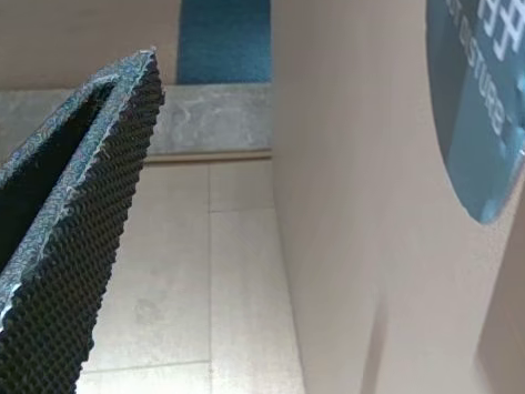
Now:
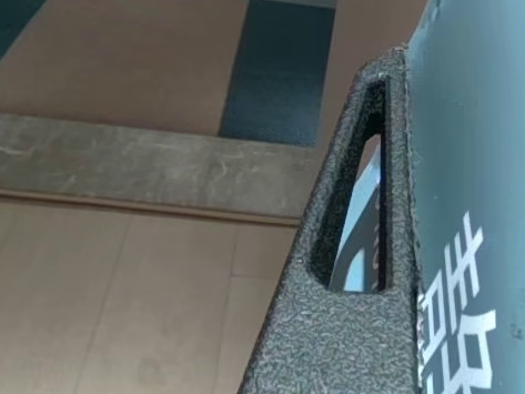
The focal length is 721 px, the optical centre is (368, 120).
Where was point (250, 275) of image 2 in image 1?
[228, 209]
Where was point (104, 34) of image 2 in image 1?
[45, 3]
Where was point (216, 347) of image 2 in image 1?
[206, 278]
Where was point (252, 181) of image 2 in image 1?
[216, 122]
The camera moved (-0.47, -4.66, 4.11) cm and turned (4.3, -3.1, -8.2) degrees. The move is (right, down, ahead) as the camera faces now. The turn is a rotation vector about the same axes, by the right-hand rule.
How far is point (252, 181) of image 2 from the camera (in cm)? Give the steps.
In image 1: (216, 122)
Lens distortion: small
Without the rotation = (216, 122) rotated by (-4.3, 3.1, 8.2) degrees = (253, 157)
Disparity in y = 157 − 181 = -24 px
Pixels from centre = 157 − 120 = 37 px
Depth = (focal length × move down − pixels from centre × move ahead) / disparity = (721 × (-4.66) − 37 × 4.11) / (-24) = (-3359.86 − 152.07) / (-24) = -3511.93 / (-24) = 146.3 cm
